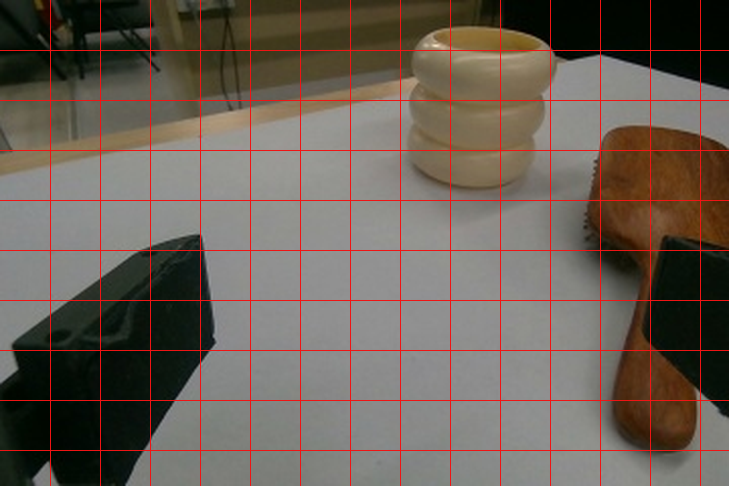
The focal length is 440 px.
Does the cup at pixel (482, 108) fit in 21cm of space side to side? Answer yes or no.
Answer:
yes
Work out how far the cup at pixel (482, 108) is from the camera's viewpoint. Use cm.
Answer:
30cm
